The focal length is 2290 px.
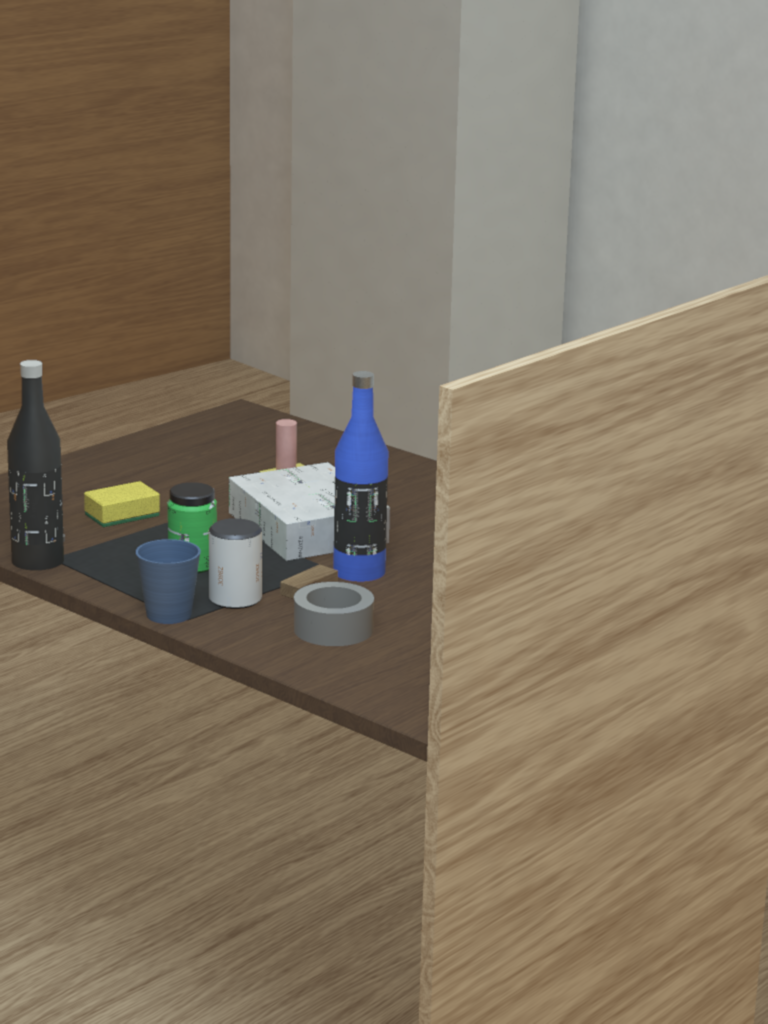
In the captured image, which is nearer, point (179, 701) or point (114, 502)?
point (114, 502)

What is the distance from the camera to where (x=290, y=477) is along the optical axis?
352.4cm

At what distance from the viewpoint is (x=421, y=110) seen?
18.362ft

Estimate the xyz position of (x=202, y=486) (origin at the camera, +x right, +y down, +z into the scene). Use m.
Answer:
(-0.262, -0.037, 3.309)

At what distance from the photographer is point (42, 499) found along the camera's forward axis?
327.3 cm

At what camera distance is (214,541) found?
316.8 centimetres

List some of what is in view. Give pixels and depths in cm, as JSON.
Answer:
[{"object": "can", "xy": [235, 563], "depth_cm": 316.7}, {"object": "block", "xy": [307, 579], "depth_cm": 325.2}]

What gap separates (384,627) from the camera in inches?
124.19

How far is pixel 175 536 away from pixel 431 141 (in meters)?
2.528

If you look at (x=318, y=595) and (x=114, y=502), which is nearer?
(x=318, y=595)

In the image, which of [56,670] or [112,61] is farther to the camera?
[112,61]

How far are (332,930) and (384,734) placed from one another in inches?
50.93

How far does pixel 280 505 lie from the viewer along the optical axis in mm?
3411

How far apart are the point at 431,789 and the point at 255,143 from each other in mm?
4343

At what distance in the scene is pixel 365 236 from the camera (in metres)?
5.829

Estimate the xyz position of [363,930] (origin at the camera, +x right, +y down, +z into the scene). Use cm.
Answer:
(-3.7, 74.6, 408.4)

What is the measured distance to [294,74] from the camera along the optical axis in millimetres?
5848

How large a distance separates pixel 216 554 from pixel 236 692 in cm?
184.2
